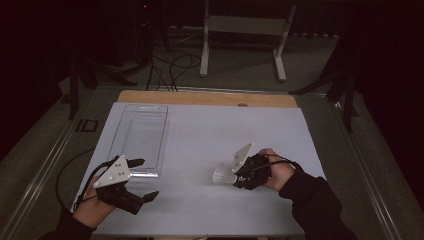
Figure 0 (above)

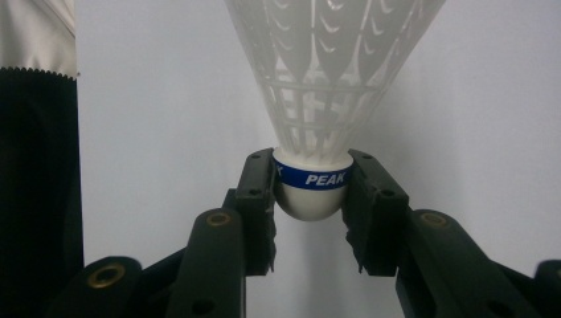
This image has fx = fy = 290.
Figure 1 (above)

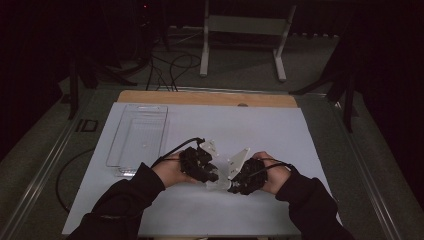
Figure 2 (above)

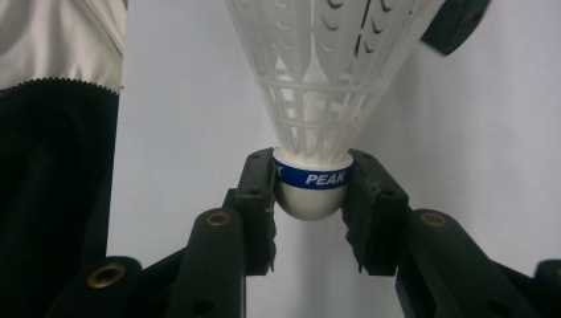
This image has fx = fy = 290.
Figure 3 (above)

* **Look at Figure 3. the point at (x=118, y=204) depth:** 0.180 metres
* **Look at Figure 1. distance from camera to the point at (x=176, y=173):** 0.181 metres
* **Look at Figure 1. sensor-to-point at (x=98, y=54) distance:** 0.188 metres
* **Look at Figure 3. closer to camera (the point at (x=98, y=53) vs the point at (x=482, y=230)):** the point at (x=482, y=230)
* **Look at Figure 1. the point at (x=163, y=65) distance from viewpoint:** 0.187 metres
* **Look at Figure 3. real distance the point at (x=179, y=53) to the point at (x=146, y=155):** 0.072 metres
